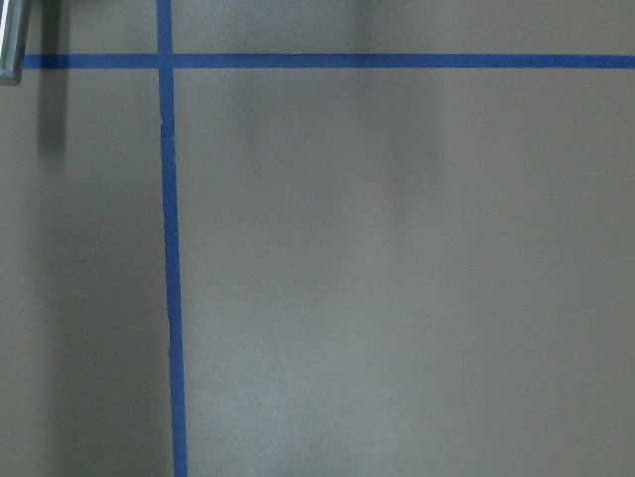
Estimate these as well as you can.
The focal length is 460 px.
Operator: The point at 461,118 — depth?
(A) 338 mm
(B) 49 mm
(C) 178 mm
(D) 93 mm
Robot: A
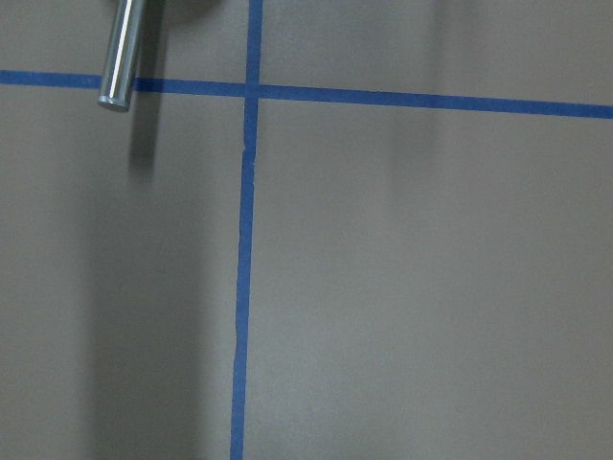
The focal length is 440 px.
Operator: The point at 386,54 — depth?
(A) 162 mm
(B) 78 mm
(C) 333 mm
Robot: C
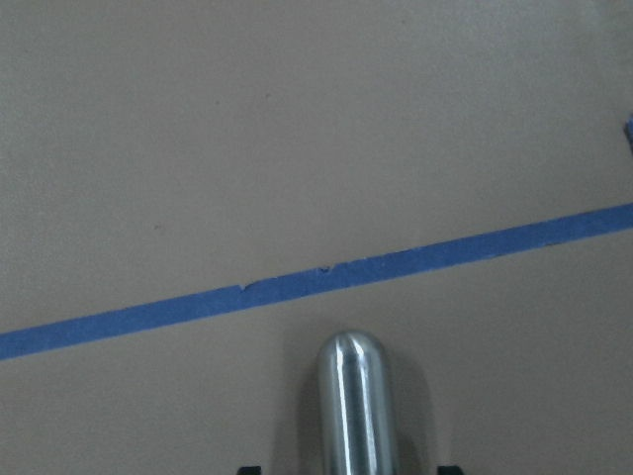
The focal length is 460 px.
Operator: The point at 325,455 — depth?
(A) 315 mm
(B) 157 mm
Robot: B
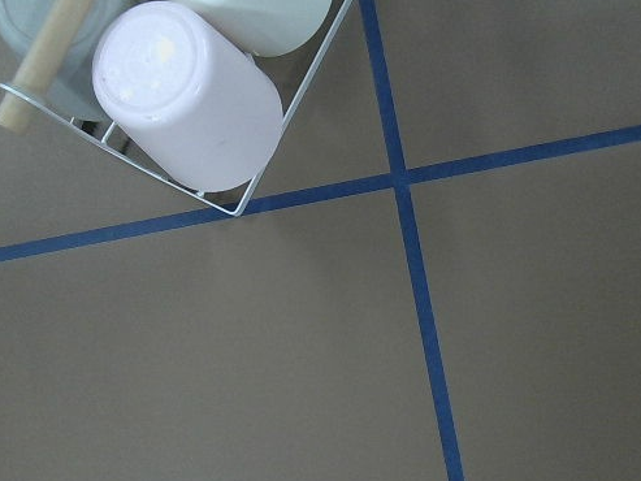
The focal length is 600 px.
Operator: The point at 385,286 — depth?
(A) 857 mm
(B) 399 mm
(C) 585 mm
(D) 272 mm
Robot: B
